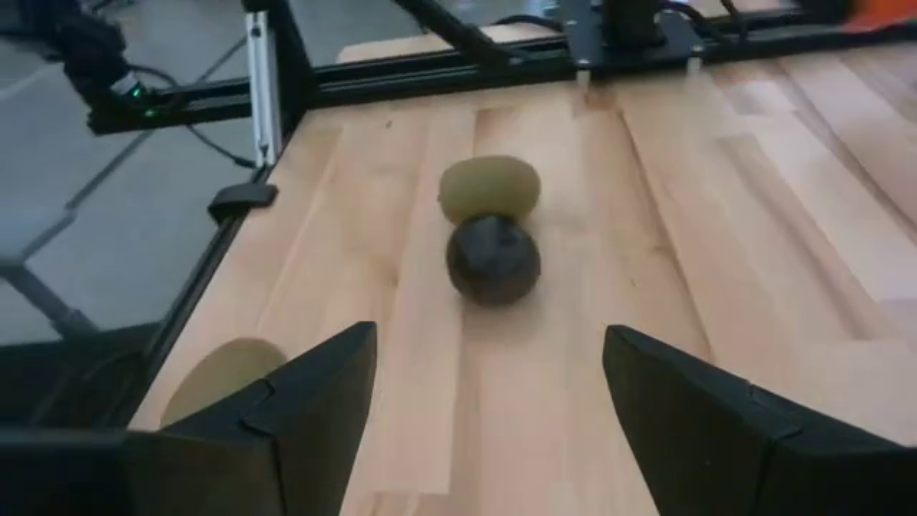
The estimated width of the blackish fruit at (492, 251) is 54 mm.
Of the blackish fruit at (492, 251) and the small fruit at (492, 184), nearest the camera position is the blackish fruit.
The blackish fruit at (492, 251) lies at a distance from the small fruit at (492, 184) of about 66 mm.
